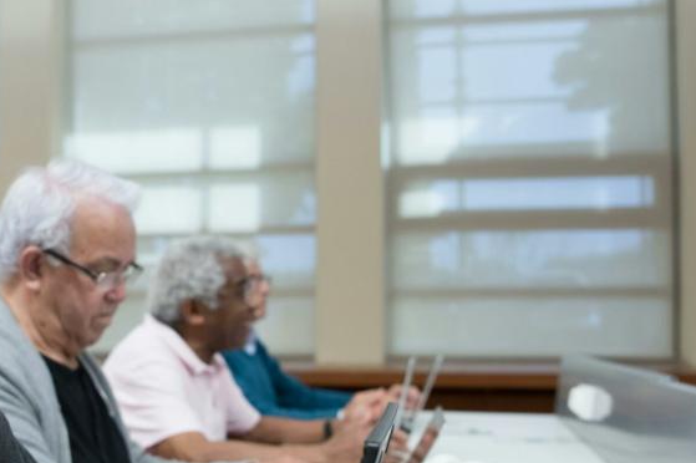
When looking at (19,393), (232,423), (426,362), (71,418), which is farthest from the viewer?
(426,362)

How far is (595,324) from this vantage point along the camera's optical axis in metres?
5.65

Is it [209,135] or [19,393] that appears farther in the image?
[209,135]

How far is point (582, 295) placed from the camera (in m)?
5.66

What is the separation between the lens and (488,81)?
228 inches

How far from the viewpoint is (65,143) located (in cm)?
590

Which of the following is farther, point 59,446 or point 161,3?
point 161,3

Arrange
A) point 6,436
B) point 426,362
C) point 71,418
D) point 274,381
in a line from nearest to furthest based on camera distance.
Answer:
point 6,436, point 71,418, point 274,381, point 426,362

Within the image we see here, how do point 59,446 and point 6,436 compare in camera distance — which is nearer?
point 6,436

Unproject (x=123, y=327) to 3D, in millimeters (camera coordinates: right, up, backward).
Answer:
(-1440, -617, -5877)

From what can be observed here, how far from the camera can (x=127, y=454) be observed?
1942mm

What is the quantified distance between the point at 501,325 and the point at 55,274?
13.7 ft

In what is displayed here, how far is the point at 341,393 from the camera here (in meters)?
4.49

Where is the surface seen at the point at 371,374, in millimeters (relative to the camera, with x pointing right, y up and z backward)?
(120, -758, -4999)

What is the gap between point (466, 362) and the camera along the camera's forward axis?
5600 mm

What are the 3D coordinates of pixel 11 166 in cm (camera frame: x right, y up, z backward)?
(-206, 41, -558)

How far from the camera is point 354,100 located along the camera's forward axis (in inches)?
218

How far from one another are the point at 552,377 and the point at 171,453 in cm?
286

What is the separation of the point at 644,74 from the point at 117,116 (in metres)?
3.12

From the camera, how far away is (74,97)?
5.98 m

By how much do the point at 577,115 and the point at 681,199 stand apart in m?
0.74

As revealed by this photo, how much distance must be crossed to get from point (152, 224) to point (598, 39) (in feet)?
9.27

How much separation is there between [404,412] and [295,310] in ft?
9.46
